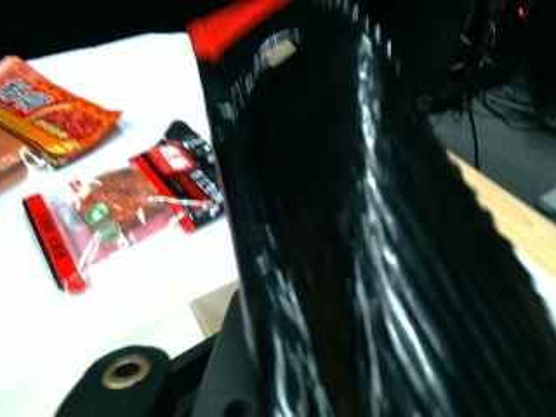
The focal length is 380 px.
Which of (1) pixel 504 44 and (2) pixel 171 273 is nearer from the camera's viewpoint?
(2) pixel 171 273

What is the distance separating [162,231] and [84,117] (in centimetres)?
19.1

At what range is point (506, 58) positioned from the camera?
166.5 cm

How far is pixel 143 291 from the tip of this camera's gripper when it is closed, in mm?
205

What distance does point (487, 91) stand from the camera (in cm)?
167.3

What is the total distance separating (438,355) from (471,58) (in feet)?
5.818

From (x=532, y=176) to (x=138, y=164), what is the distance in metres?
1.430

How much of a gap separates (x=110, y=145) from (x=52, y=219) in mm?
110

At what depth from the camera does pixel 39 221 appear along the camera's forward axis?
0.307 m

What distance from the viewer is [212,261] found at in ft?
0.948

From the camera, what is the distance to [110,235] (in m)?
0.292

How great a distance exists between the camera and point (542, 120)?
1.464 m

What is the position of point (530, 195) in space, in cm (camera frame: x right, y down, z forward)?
(88.2, -4.5, 123.5)

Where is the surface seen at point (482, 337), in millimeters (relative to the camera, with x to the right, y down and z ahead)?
(29, 19, 52)

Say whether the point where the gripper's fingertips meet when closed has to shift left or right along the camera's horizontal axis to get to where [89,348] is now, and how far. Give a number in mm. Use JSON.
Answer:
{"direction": "left", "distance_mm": 137}

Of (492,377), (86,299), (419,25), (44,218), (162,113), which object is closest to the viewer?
(492,377)

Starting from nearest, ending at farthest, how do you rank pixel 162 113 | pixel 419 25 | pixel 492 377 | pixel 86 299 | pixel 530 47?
pixel 492 377, pixel 86 299, pixel 162 113, pixel 419 25, pixel 530 47

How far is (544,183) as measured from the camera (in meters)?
1.276

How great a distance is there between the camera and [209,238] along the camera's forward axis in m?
0.304

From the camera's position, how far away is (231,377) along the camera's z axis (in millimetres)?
63

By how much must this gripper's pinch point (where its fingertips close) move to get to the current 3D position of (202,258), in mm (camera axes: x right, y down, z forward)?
(-76, 31, 181)

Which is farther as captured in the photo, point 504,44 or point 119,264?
point 504,44

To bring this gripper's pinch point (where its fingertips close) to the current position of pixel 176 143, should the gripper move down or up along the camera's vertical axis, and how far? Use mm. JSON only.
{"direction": "up", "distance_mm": 68}

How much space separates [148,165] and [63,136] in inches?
4.35

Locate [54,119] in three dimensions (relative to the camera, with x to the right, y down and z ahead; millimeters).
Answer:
(-228, -92, 410)

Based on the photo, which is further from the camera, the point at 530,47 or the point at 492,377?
the point at 530,47

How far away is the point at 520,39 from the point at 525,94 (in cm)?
25.2
